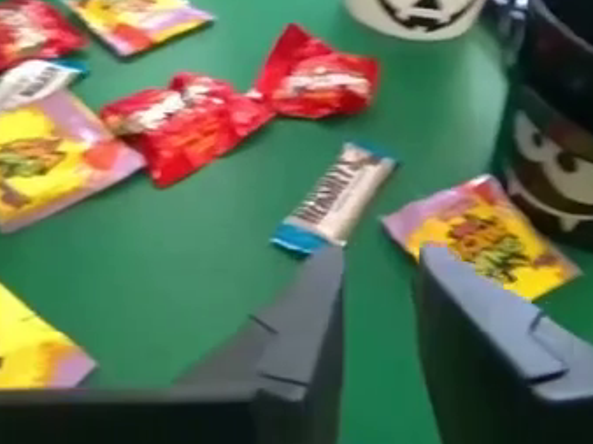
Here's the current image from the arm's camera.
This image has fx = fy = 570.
Carrying the red packet at (314, 83) to the yellow packet at (467, 220) means a horizontal move to the right in the frame.
The vertical direction in the picture that takes the yellow packet at (467, 220) to the red packet at (314, 83) is up.
